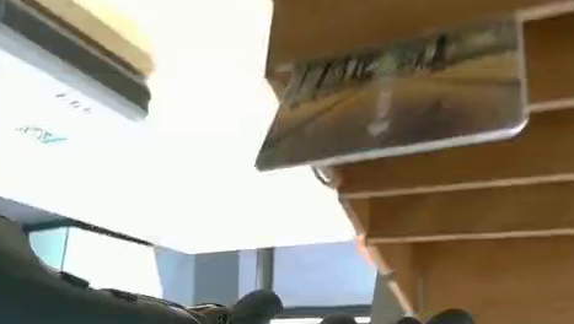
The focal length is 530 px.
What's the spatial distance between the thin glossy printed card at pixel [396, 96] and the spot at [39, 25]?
208 millimetres.

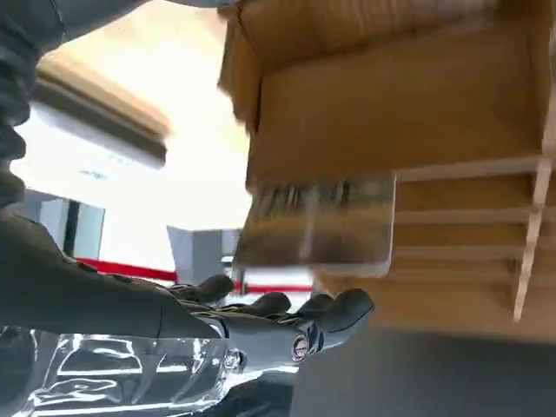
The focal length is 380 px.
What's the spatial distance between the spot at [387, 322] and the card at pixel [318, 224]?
137 millimetres.

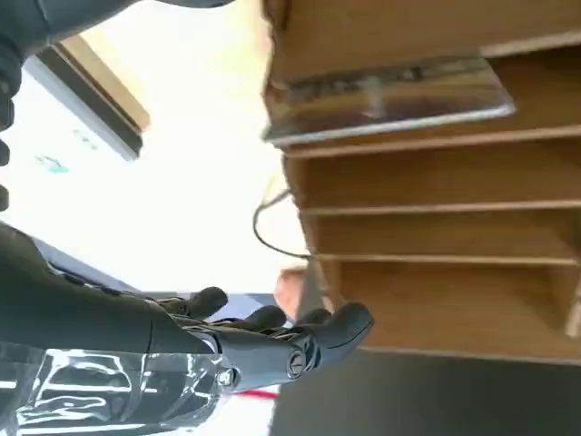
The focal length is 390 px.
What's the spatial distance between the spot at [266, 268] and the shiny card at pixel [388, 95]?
467 millimetres.

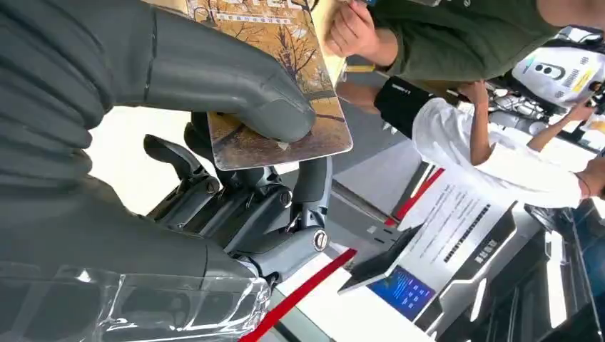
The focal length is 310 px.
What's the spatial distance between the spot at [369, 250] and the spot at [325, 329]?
2332 millimetres.

